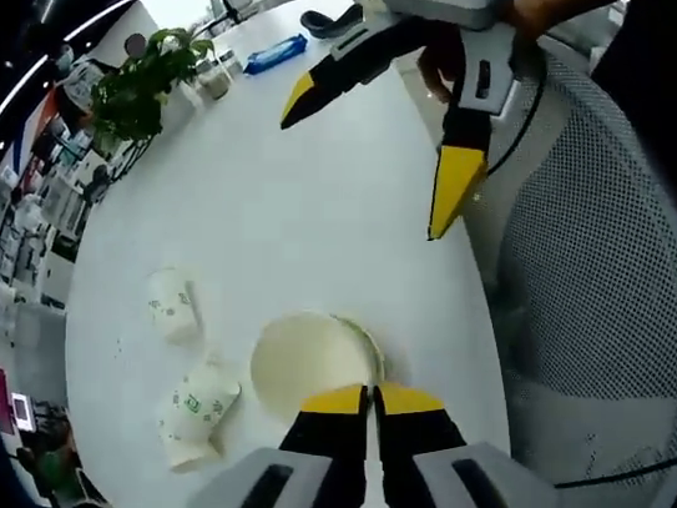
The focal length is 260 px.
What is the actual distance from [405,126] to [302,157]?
0.149m

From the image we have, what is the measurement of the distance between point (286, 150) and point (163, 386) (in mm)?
398

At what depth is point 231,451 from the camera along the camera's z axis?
0.751ft

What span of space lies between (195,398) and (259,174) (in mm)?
306

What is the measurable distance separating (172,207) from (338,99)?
0.356 m

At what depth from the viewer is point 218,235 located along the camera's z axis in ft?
1.140

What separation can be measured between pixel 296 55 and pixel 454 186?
2.139 feet

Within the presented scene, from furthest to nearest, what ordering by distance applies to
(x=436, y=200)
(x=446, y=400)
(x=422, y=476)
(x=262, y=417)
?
(x=262, y=417) > (x=446, y=400) > (x=436, y=200) > (x=422, y=476)

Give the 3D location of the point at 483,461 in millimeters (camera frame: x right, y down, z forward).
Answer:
(33, 51, 42)

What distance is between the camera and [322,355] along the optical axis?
0.121m

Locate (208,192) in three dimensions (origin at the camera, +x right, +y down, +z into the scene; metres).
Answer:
(-0.219, -0.101, 0.395)

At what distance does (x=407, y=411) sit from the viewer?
75mm

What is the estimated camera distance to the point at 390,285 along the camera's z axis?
0.815 feet

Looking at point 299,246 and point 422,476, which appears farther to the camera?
point 299,246

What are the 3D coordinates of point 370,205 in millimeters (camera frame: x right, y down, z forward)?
(35, -54, 288)

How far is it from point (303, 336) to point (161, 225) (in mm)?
443

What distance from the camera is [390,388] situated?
98 mm

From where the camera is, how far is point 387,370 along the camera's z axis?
0.219 m

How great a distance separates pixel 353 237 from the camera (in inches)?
11.00

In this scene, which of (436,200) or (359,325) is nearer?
(436,200)

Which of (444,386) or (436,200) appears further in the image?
(444,386)

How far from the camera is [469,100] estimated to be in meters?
0.100

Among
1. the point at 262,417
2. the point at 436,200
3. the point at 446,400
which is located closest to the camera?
the point at 436,200
